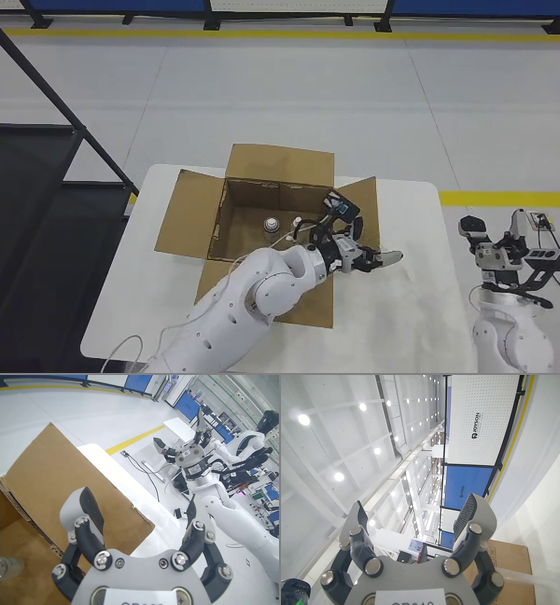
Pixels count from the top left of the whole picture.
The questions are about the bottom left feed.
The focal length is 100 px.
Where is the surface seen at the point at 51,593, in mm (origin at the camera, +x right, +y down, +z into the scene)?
(-194, 223, 198)

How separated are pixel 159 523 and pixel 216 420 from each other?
6050 millimetres

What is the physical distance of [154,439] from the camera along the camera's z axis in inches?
10.86

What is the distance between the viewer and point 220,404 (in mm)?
4584

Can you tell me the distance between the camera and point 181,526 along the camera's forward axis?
1.296 metres

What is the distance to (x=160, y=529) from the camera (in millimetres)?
446

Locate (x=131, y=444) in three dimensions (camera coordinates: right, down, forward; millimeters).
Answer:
(-179, -797, 1781)

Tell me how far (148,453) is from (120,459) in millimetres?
648

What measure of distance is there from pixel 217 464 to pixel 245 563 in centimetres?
197.2

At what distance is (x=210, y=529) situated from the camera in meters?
0.086

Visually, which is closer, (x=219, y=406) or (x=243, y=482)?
(x=243, y=482)

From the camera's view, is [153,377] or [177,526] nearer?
[177,526]

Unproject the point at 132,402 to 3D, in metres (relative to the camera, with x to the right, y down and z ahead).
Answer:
(-0.252, -2.494, 2.849)

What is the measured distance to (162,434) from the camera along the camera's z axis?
273.6 cm

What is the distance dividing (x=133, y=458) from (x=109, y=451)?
0.371m

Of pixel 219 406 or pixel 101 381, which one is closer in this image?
pixel 101 381

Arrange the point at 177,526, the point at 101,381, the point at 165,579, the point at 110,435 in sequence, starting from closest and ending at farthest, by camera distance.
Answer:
the point at 165,579
the point at 177,526
the point at 110,435
the point at 101,381

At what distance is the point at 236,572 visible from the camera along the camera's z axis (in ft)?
4.940

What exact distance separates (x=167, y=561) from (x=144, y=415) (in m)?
3.444

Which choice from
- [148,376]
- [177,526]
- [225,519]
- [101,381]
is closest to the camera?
[225,519]

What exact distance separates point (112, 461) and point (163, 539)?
0.426m

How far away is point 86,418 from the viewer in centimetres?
151.9

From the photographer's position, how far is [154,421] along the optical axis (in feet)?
9.626
